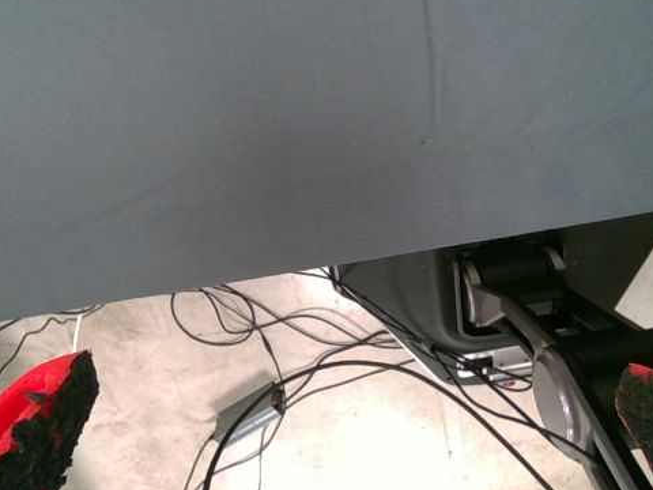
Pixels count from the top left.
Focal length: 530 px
What's the depth to point [236, 80] in mm? No need to be exact. 272 millimetres.
What's the range from the camera to point [36, 400] in mm? No need to be exact. 77 millimetres.
Not the pixel distance, the real one: how far is point [635, 425] from point [633, 311] in mm? No need to be exact. 1627 millimetres.
